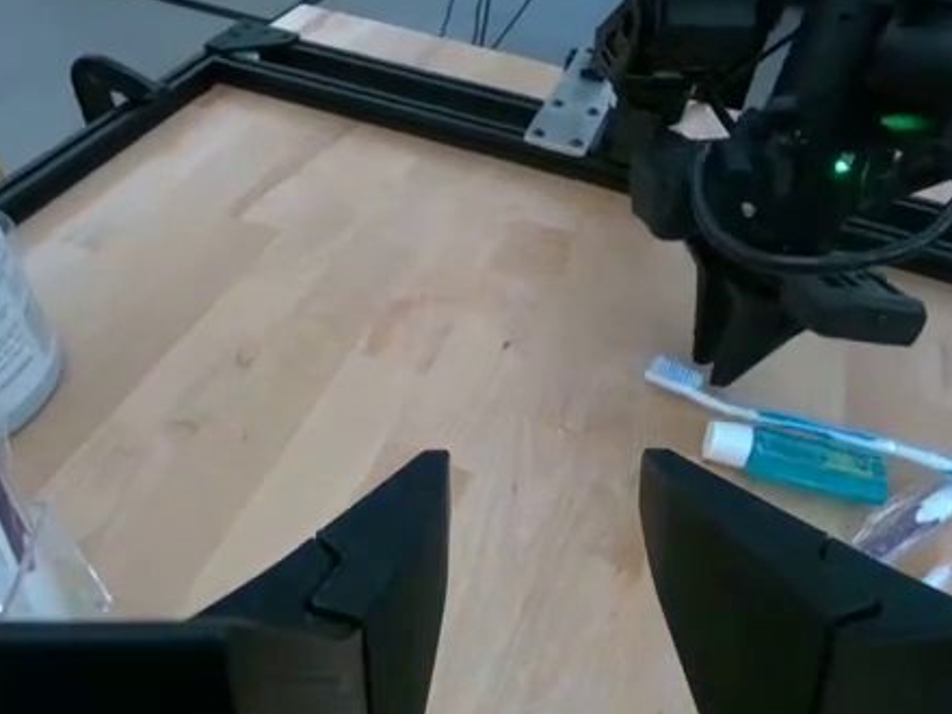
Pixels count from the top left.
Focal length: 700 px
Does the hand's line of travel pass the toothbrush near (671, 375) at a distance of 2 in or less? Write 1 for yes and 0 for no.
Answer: 0
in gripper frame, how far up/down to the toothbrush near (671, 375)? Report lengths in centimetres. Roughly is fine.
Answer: Down by 10 cm.
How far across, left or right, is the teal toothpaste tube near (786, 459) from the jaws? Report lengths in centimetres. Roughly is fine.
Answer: Right by 15 cm.
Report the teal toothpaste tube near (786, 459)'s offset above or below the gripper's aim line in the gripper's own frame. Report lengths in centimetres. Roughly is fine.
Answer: Down by 12 cm.
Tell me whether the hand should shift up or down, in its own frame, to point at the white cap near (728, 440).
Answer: Down.
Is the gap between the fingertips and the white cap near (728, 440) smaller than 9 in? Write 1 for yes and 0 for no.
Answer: 0
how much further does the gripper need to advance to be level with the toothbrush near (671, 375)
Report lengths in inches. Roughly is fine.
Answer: 11 in.
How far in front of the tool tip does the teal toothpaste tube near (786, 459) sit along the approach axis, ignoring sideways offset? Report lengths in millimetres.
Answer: 228 mm.
